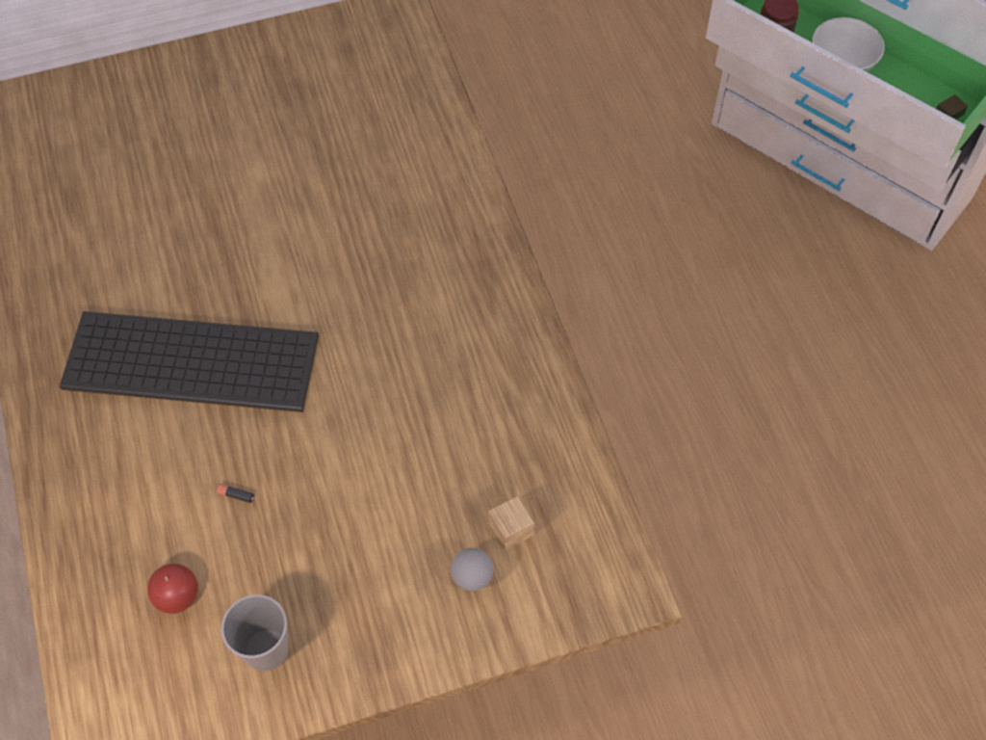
The camera sees the spot at pixel 383,426 at a depth of 1.8 metres.
Seen from the camera, the ball at 472,568 lies at a depth of 1.7 metres.
Seen from the camera, the spot at pixel 737,356 lies at a depth of 2.8 metres.
The camera is separated from the cup at 256,631 by 1.7 metres.
The estimated depth of the battery at 235,493 from the camera is 1.8 metres.
The keyboard at 191,361 lies at roughly 1.9 metres from the camera.
